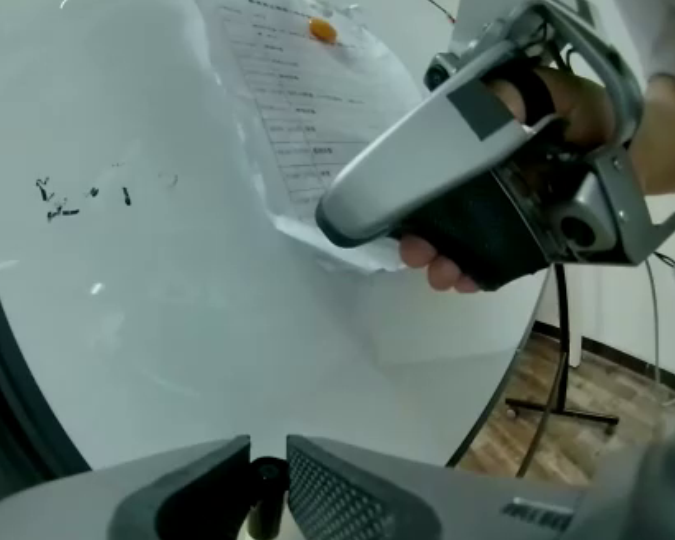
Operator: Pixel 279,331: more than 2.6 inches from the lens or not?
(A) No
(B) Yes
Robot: B
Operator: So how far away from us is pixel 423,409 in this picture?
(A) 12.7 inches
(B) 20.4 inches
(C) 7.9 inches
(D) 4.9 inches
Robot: C
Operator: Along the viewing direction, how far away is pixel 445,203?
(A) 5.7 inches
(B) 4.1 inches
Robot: B
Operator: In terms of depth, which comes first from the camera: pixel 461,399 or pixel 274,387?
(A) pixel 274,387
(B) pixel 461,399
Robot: A
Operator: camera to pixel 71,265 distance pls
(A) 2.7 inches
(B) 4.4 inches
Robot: A
